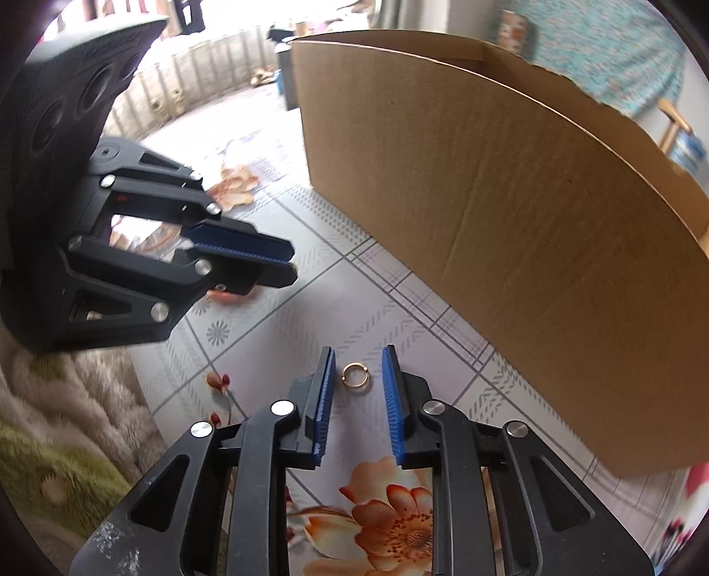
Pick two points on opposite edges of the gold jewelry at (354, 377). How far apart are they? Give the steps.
True span ≈ 1.4 cm
Opposite edges: (353, 389), (357, 362)
Span in pixels = √((357 − 353)² + (389 − 362)²) = 27 px
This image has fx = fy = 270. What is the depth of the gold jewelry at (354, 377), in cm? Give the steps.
Distance = focal length × true span ÷ span in pixels = 270 × 1.4 ÷ 27 = 14.0 cm
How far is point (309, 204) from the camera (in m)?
0.196
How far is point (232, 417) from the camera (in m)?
0.121
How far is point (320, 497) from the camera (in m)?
0.102
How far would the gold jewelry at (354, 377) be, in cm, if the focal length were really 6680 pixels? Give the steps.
Distance = focal length × true span ÷ span in pixels = 6680 × 1.4 ÷ 27 = 346.4 cm
